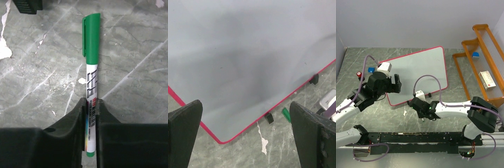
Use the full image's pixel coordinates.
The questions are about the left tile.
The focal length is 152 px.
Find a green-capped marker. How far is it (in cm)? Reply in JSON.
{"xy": [91, 66], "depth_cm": 13.6}
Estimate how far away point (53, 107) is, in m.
0.156
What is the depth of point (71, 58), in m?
0.141
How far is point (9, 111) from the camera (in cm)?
15.9
